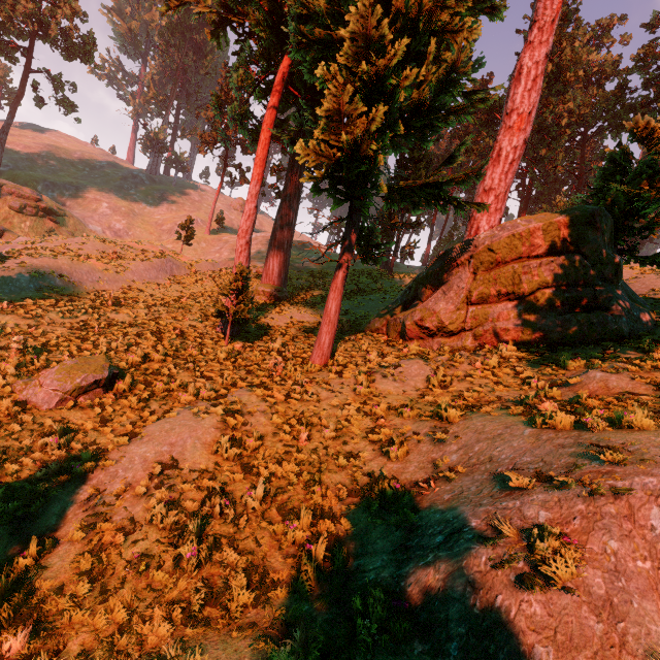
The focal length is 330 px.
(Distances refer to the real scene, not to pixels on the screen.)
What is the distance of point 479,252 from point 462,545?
1198 cm

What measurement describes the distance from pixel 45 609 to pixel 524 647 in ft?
18.2

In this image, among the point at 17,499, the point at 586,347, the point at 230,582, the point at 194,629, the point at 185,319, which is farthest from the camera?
the point at 185,319

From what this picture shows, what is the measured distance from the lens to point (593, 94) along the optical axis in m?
41.8

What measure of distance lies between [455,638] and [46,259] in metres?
23.8

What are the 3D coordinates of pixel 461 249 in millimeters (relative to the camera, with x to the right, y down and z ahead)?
(5541, -3411, 13906)

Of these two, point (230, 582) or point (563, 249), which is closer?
point (230, 582)

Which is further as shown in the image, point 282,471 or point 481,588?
point 282,471

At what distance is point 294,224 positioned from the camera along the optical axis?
24688mm

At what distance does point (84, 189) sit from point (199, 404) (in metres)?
59.9

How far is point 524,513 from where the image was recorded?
148 inches

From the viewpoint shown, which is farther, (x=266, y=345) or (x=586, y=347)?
(x=266, y=345)

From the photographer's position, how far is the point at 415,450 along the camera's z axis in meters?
6.38

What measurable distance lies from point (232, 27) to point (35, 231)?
1227 inches

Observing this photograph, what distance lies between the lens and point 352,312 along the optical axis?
74.5 feet

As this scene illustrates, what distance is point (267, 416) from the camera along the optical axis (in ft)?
26.5

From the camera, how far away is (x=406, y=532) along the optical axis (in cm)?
461

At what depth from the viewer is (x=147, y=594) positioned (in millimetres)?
4352

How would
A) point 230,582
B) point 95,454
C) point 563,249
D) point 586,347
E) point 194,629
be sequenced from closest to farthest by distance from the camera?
1. point 194,629
2. point 230,582
3. point 95,454
4. point 586,347
5. point 563,249

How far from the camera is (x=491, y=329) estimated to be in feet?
42.5

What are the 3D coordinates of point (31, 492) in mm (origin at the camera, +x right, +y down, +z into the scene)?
(-5509, 2997, 6090)

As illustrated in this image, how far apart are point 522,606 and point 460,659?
748 mm

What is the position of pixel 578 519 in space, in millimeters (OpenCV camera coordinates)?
(2650, 2022, 3525)
